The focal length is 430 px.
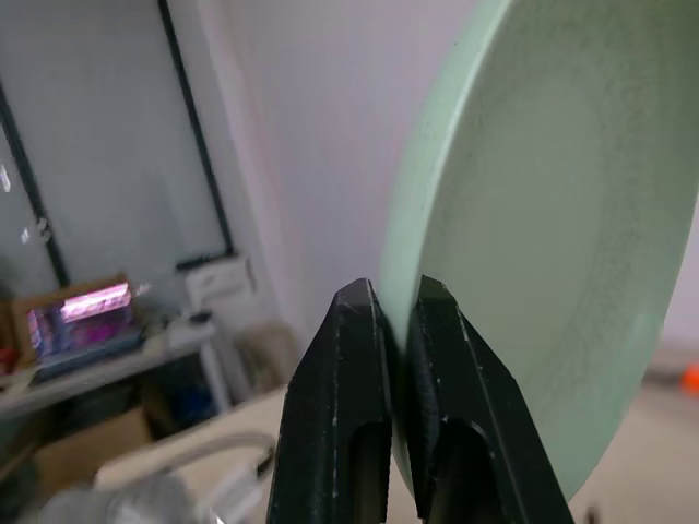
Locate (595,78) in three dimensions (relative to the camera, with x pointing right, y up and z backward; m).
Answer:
(0.077, 0.056, -0.131)

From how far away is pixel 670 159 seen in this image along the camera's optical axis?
0.544 feet

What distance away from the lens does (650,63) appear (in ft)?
0.448

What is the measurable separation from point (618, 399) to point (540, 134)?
117mm

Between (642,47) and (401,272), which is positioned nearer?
(401,272)

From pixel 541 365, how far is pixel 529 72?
0.344 ft

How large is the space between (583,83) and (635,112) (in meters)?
0.036

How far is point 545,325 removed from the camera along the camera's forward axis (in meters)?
0.159

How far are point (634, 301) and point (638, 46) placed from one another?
10.4cm

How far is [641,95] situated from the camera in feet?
0.475

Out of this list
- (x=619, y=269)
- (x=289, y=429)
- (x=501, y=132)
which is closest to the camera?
(x=289, y=429)

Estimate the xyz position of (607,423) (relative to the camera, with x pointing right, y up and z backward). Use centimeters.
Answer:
(10.3, -6.3, -16.6)

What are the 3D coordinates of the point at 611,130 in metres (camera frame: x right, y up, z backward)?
(0.094, 0.046, -0.149)

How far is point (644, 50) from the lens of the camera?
0.132 m

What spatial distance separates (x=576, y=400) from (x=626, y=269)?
2.39 inches

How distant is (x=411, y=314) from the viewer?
0.074m

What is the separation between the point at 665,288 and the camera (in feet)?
0.597

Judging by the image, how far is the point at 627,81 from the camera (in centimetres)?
13.9

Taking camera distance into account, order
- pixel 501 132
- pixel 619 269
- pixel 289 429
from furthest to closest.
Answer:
pixel 619 269 > pixel 501 132 > pixel 289 429

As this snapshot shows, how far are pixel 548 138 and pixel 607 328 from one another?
9.7 cm

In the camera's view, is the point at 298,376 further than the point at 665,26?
No

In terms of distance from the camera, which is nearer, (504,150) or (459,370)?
(459,370)

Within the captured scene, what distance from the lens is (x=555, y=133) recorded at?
12.8 cm
